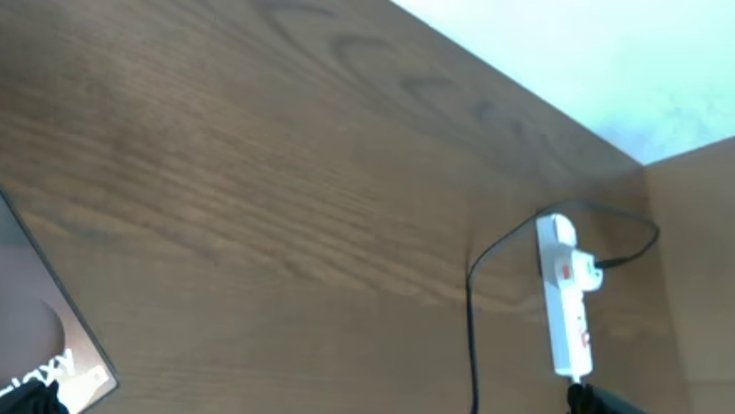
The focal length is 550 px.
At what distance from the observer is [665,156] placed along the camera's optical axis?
1.09 metres

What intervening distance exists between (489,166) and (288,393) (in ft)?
1.36

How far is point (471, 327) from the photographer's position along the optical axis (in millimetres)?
595

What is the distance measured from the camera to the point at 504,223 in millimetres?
701

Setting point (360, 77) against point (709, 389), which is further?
point (709, 389)

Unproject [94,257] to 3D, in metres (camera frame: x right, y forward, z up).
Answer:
(-0.177, 0.338, -0.032)

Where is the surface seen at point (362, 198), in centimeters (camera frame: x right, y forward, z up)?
(-0.6, 52.9, 0.8)

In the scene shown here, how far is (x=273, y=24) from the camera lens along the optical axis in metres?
0.51

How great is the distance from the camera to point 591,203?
911 millimetres

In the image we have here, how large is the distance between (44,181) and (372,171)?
304 millimetres

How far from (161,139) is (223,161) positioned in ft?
0.17

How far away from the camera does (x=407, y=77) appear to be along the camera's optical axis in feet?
2.08

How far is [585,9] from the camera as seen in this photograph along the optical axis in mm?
692

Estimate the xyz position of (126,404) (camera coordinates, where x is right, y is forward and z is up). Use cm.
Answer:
(-15.2, 32.7, -12.4)

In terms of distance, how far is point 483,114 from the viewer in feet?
2.41

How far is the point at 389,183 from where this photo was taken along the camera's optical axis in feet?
1.85

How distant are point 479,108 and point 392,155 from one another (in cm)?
20.9

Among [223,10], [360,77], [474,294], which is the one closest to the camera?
[223,10]

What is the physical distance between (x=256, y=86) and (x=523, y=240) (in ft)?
1.37

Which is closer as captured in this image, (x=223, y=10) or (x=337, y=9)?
(x=223, y=10)

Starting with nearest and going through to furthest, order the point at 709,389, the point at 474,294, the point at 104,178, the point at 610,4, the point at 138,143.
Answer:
1. the point at 104,178
2. the point at 138,143
3. the point at 474,294
4. the point at 610,4
5. the point at 709,389

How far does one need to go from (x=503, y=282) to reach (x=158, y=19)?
0.47 meters

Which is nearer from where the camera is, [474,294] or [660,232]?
[474,294]
